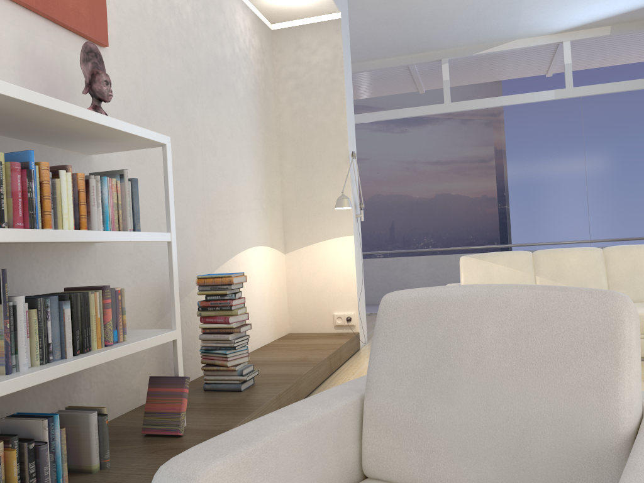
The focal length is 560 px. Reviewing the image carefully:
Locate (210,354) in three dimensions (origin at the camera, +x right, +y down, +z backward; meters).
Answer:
(-0.67, 0.68, -3.37)

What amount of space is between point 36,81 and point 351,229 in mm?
3292

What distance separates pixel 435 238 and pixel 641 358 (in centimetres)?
927

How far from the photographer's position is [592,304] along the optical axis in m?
1.23

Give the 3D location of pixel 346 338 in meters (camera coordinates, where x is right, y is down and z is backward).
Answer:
(0.22, 0.87, -4.98)

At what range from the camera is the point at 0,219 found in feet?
5.87

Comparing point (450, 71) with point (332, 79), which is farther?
point (450, 71)

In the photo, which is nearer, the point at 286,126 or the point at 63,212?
the point at 63,212

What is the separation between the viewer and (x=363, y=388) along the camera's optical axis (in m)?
1.55

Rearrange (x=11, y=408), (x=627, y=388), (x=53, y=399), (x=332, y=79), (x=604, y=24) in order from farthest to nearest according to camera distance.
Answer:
(x=604, y=24)
(x=332, y=79)
(x=53, y=399)
(x=11, y=408)
(x=627, y=388)

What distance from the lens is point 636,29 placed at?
697 centimetres

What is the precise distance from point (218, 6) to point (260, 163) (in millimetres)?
1336

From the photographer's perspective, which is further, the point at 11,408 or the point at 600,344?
the point at 11,408

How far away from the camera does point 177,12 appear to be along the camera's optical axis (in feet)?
12.3

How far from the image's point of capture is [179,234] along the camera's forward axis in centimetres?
361

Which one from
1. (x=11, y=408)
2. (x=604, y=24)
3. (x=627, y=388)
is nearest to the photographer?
(x=627, y=388)

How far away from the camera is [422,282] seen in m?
8.81

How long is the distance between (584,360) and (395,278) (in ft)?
25.5

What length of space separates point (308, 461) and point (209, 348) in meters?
2.15

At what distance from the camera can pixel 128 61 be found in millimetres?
3182

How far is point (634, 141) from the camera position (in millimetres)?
7002

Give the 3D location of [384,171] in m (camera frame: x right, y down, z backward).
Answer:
(1.45, -1.62, -12.88)

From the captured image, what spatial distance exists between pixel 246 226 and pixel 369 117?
3850 mm
